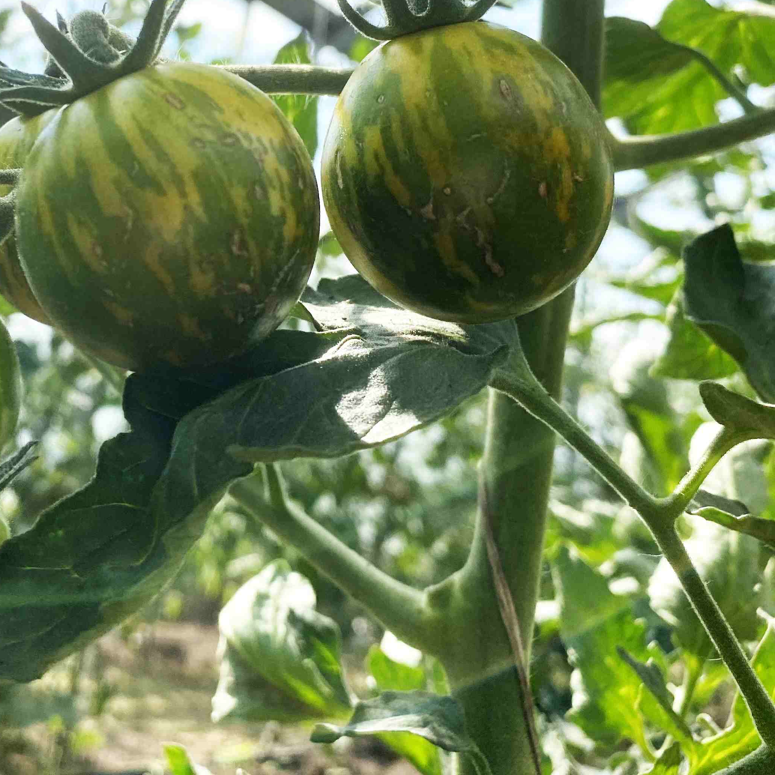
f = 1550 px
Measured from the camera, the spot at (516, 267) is 255 millimetres away.
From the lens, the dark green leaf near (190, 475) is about 232 millimetres away.
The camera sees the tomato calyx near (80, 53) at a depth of 263 millimetres.
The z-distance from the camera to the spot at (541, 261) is 257 millimetres.
